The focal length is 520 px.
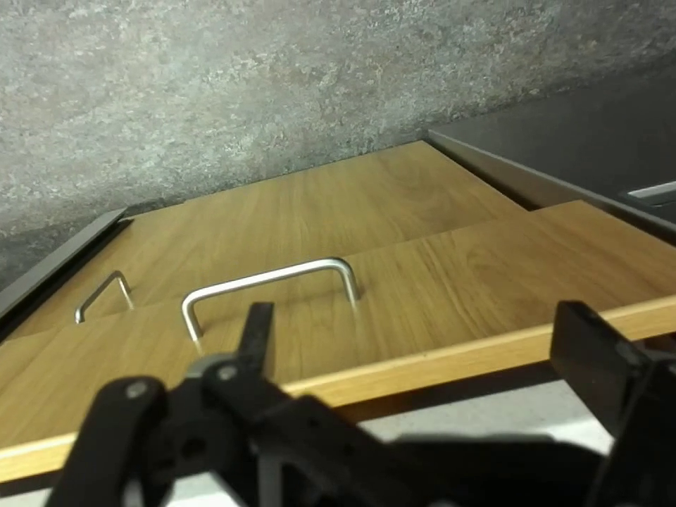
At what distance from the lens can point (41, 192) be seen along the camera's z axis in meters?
1.01

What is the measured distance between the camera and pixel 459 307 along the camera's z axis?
278mm

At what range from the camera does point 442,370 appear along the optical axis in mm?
249

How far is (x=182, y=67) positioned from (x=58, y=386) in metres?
0.79

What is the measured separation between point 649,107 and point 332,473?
26.77 inches

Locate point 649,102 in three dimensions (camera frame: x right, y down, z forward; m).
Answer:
(0.376, -0.183, 0.645)

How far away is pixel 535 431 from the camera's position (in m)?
0.23

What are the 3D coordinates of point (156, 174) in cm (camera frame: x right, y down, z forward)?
(-36.2, -15.8, 101.3)

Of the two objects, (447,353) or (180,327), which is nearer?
(447,353)

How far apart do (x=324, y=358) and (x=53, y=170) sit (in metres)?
0.95

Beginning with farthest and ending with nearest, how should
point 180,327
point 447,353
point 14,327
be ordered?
point 14,327 → point 180,327 → point 447,353

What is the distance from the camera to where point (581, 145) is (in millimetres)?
524

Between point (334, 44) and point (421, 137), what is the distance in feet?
0.79

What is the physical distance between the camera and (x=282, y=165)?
102.1 cm

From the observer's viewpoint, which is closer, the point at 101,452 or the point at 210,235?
the point at 101,452

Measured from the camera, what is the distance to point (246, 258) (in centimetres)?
55.3

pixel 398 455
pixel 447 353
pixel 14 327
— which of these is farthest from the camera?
pixel 14 327

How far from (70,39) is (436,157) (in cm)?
69.5

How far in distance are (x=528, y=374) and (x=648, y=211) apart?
5.76 inches

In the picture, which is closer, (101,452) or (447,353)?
(101,452)

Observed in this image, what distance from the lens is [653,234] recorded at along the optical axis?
316 mm

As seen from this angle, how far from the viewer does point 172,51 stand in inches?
36.83

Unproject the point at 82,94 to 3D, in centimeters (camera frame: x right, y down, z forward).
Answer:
(-48.4, -30.0, 95.4)
